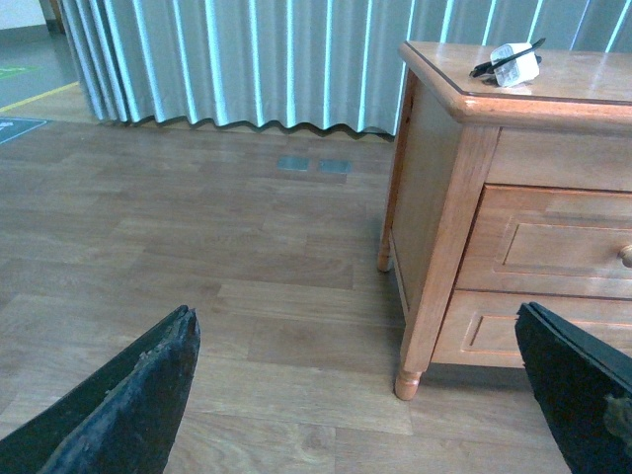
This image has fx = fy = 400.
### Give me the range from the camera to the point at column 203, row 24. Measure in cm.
Approx. 162.8cm

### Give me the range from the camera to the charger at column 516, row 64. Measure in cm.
Approx. 38.1cm

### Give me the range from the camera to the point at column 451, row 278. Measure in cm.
Approx. 50.6cm

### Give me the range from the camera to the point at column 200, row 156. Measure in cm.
Approx. 163.6cm

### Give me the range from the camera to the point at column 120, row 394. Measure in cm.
Approx. 6.7cm

